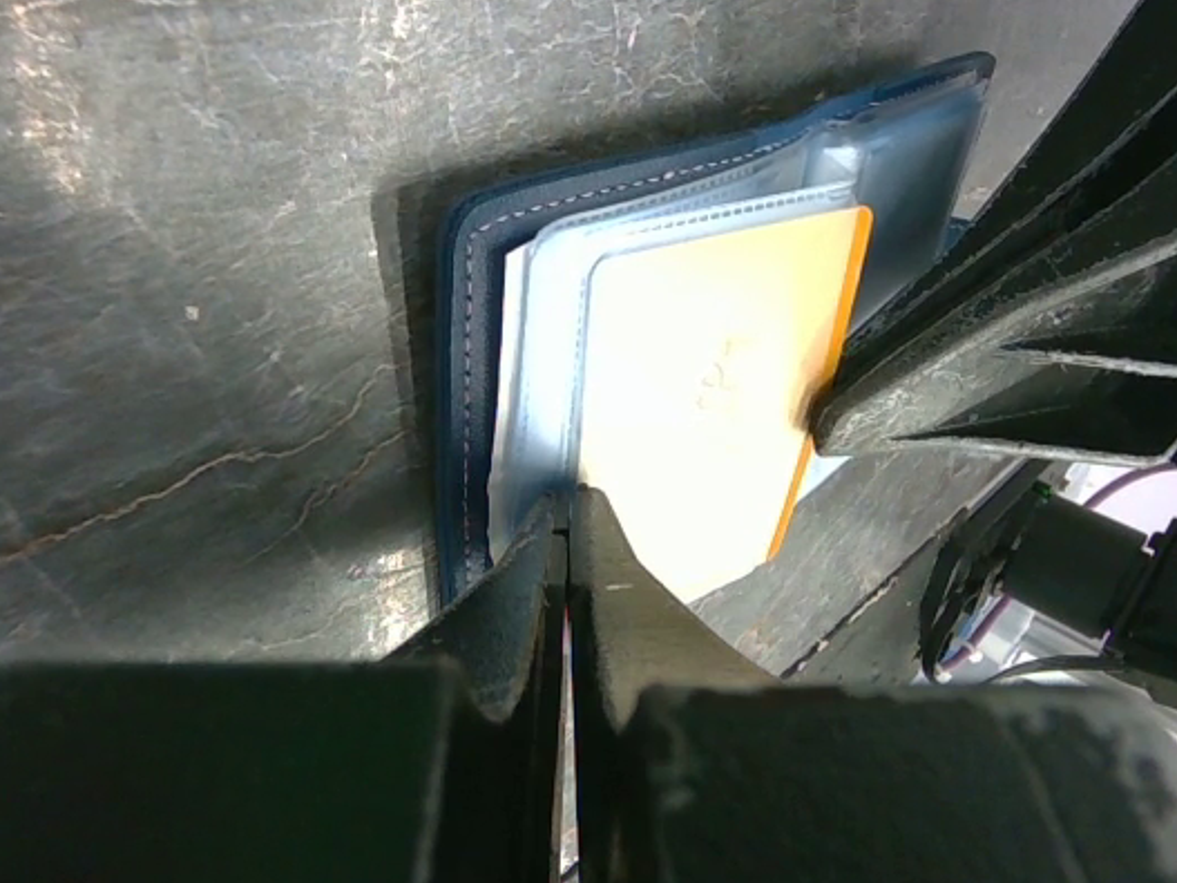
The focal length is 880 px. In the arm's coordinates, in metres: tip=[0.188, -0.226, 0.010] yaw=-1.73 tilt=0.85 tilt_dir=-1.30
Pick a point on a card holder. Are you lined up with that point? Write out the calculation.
Card holder: pixel (458, 369)
Going straight down, the gripper lands at: (537, 491)
Gap right in the picture ≈ -0.019 m
Gap up in the picture ≈ 0.034 m
Picture right, in the arm's axes = (cos(yaw), sin(yaw)) = (cos(-1.73), sin(-1.73)) = (-0.159, -0.987)
Picture up, in the arm's axes = (-sin(yaw), cos(yaw)) = (0.987, -0.159)
Move = gap right * picture right + gap up * picture up = -0.019 * (-0.159, -0.987) + 0.034 * (0.987, -0.159) = (0.037, 0.013) m
Target = tip + move = (0.188, -0.226) + (0.037, 0.013) = (0.225, -0.213) m
Distance to move = sqrt(0.037^2 + 0.013^2) = 0.039 m
Lined up (within 0.02 m)? 0.039 >= 0.02, so no
